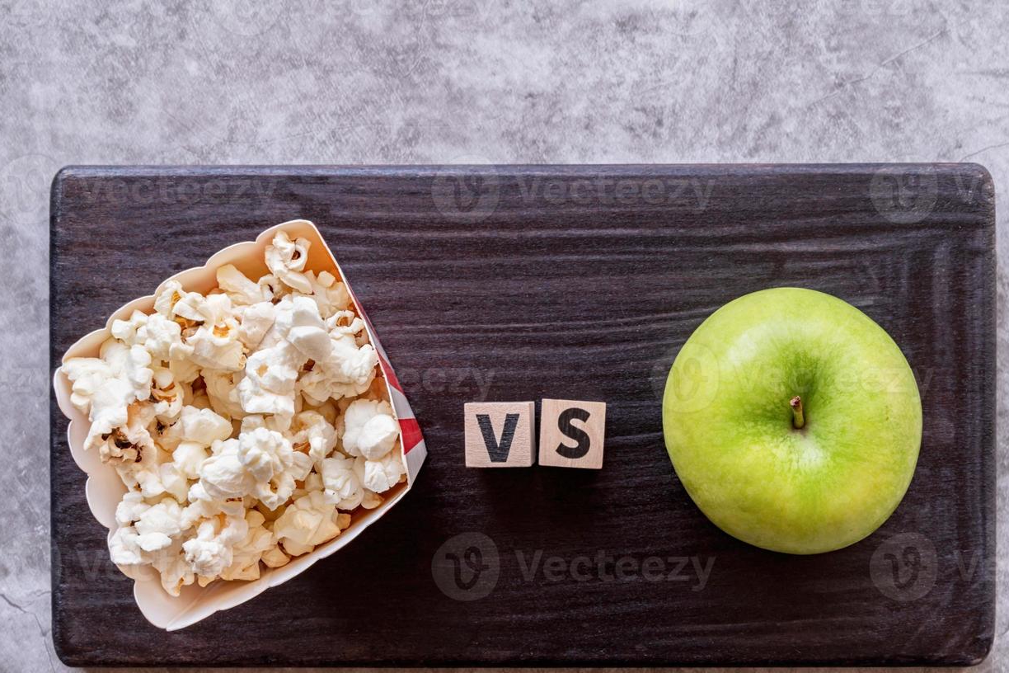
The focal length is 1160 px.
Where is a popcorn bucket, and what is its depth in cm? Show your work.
Position in the image: (115, 490)
Edges: (159, 624), (312, 223)
Size in pixels = √((312 - 159)² + (624 - 223)²) = 429 px
Physical size ≈ 12.4 cm
Distance from the camera = focal length × physical size / size in pixels = 1160 × 12.4 / 429 = 33.5 cm
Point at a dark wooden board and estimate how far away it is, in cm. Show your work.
Position in the image: (576, 340)
Edges: (58, 413), (992, 420)
Size in pixels = √((992 - 58)² + (420 - 413)²) = 934 px
Physical size ≈ 30.6 cm
Distance from the camera = focal length × physical size / size in pixels = 1160 × 30.6 / 934 = 38.0 cm
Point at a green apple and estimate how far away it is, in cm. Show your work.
Position in the image: (791, 420)
Edges: (724, 306), (862, 537)
Size in pixels = √((862 - 724)² + (537 - 306)²) = 269 px
Physical size ≈ 7.7 cm
Distance from the camera = focal length × physical size / size in pixels = 1160 × 7.7 / 269 = 33.2 cm
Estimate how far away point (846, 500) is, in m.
0.327
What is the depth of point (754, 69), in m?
0.401
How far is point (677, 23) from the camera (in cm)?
40.2
